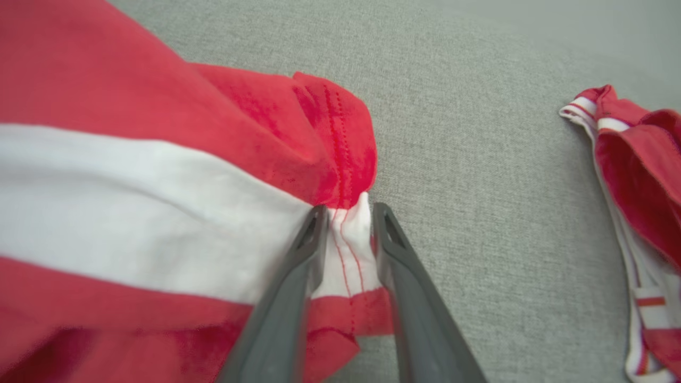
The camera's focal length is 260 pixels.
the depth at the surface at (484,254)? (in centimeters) 11.4 centimeters
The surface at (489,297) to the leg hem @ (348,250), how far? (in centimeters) 6.2 centimeters
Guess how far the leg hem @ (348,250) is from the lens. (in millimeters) 97 millimeters
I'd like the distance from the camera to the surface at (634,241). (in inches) 4.7 inches
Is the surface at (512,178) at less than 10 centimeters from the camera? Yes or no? no
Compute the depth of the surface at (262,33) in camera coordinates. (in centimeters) 16.2 centimeters
